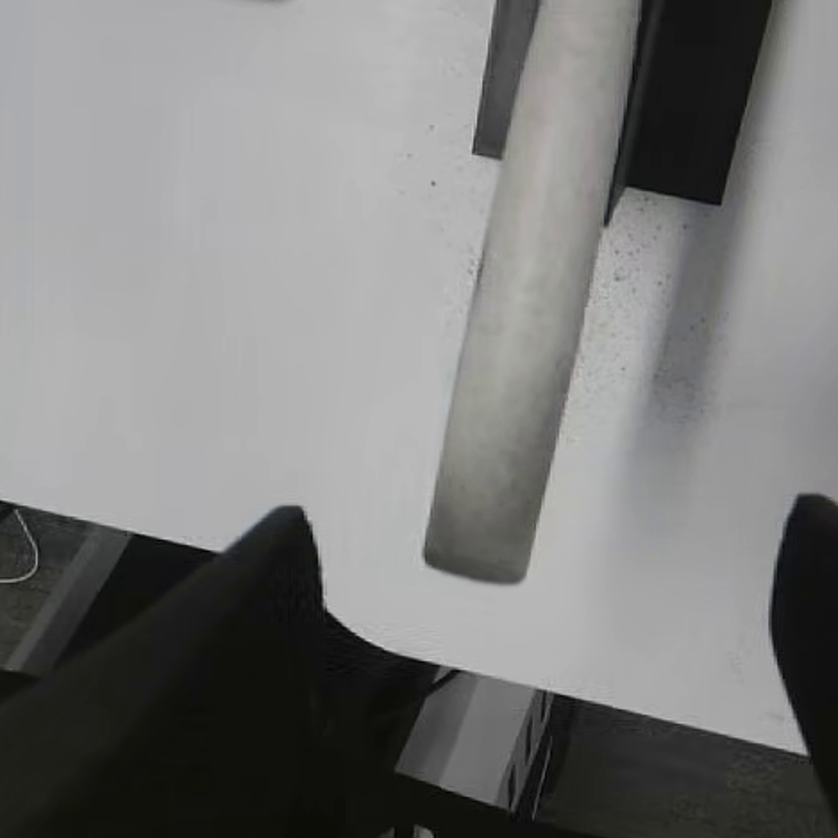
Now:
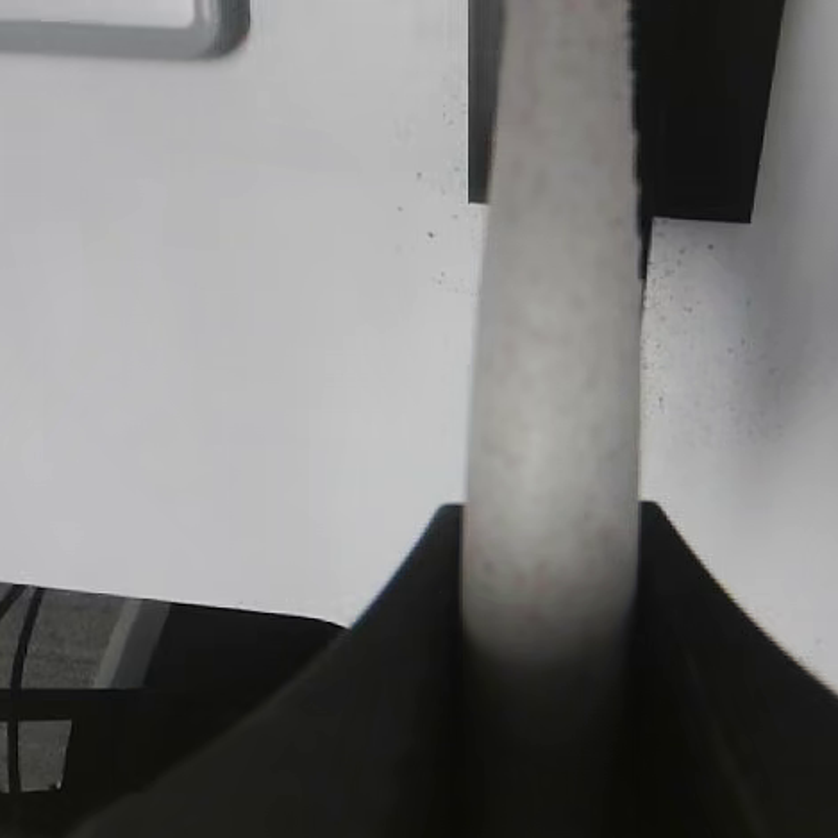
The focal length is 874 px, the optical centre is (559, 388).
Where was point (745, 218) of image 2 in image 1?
[716, 201]
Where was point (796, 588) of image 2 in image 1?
[731, 579]
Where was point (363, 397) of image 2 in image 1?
[345, 337]
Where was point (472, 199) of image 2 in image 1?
[475, 152]
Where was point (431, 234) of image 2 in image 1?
[433, 185]
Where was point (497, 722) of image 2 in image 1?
moved
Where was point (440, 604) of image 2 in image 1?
on the gripper
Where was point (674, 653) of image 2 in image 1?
on the gripper
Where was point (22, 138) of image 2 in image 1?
[76, 50]
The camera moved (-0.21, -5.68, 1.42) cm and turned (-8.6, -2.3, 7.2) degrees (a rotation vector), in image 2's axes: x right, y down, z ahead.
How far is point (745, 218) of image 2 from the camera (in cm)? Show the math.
Match in image 1: (716, 201)
Lens distortion: small
With the camera's turn undone = (716, 201) rotated by (8.6, 2.3, -7.2) degrees = (726, 34)
Shift in y = 34 - 218 = -184 px
Pixels from centre = 34 - 388 = -354 px
Depth = (focal length * move down - pixels from centre * move ahead) / shift = (874 * (-5.68) - (-354) * 1.42) / (-184) = (-4964.32 - (-502.68)) / (-184) = -4461.64 / (-184) = 24.2 cm
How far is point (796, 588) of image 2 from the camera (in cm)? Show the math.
Match in image 1: (731, 579)
Lens distortion: small
With the camera's turn undone = (731, 579) rotated by (8.6, 2.3, -7.2) degrees = (778, 422)
Shift in y = 422 - 588 = -166 px
Pixels from centre = 422 - 388 = 34 px
Depth = (focal length * move down - pixels from centre * move ahead) / shift = (874 * (-5.68) - 34 * 1.42) / (-166) = (-4964.32 - 48.28) / (-166) = -5012.6 / (-166) = 30.2 cm
